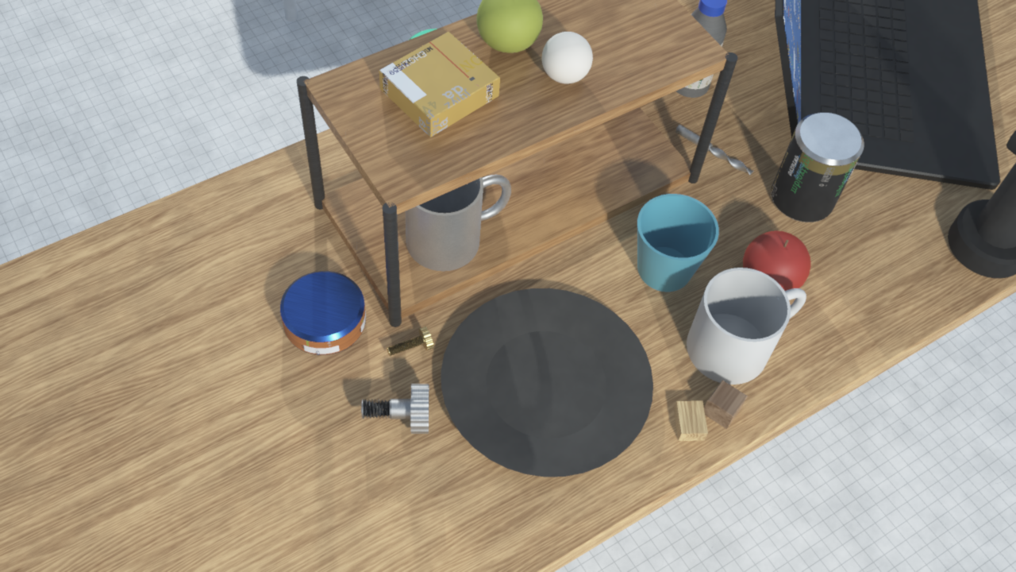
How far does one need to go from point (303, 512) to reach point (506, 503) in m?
0.190

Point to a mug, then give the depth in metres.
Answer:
(741, 315), 1.171 metres

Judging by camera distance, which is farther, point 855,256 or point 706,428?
point 855,256

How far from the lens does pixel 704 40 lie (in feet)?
3.685

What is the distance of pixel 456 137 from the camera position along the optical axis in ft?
3.393

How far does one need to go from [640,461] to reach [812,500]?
0.887m

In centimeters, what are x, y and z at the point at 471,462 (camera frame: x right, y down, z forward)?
(-3.6, 17.1, 107.0)

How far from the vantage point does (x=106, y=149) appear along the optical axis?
217.3 cm

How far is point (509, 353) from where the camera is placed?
1133mm

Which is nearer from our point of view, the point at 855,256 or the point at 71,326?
the point at 71,326

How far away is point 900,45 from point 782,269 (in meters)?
0.439

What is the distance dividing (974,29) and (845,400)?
760 millimetres

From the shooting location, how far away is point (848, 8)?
4.696 ft

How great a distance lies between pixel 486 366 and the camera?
112.3 cm

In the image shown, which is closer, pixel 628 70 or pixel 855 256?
pixel 628 70

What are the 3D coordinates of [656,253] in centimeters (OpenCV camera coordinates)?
(15.1, -3.3, 112.1)

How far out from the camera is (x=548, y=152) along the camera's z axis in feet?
4.159

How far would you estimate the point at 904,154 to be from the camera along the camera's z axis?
130.2cm
